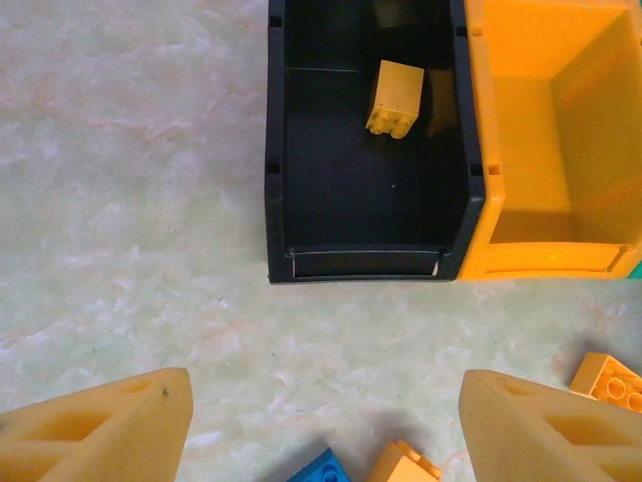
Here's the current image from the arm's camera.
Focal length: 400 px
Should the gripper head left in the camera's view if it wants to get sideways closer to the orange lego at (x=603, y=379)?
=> no
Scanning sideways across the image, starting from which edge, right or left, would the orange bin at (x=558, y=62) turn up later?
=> left
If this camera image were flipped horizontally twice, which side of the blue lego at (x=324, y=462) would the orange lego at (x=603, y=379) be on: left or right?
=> right
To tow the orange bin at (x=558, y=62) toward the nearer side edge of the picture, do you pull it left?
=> no
